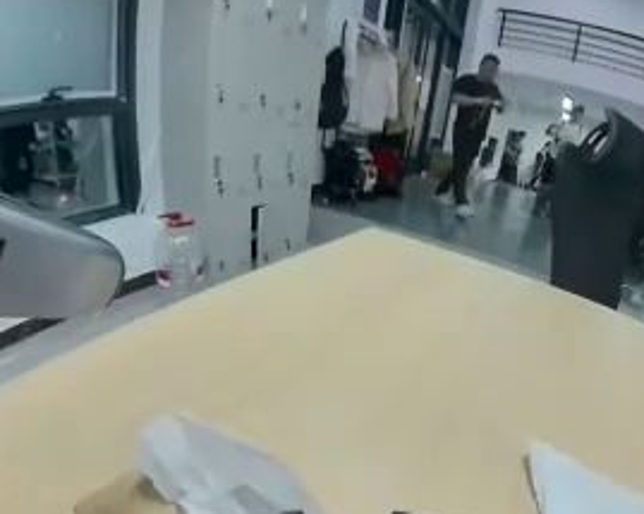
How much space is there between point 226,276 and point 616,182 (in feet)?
6.115

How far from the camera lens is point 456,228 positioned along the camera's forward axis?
293.3 cm

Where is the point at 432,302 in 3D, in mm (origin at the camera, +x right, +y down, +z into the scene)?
(170, 67, 542)

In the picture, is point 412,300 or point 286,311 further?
point 412,300

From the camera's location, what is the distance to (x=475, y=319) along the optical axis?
0.504 m

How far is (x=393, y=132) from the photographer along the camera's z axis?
3.275 m

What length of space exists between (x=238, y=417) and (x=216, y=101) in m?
1.720

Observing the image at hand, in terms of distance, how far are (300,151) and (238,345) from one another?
2062 mm

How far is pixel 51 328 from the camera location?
1.656 metres

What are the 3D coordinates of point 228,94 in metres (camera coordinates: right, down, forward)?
(-0.450, -0.800, 1.742)

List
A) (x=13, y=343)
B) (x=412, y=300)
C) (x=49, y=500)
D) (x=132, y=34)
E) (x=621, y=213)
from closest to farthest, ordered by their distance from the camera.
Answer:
(x=49, y=500)
(x=412, y=300)
(x=621, y=213)
(x=13, y=343)
(x=132, y=34)

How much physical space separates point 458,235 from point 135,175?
7.522 feet

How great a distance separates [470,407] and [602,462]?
0.482ft

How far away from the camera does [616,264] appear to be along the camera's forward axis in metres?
0.876

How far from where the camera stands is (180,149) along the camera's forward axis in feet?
6.112

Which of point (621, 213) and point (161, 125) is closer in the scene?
point (621, 213)

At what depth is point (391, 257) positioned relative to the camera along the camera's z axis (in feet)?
2.320

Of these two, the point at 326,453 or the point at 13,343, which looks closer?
the point at 326,453

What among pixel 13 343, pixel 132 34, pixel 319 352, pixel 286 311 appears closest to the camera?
pixel 319 352

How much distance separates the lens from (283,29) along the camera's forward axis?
187.1cm

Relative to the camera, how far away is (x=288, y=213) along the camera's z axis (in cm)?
239.9

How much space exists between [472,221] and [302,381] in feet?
10.801

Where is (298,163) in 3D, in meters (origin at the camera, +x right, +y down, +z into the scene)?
(-0.153, -0.595, 2.333)
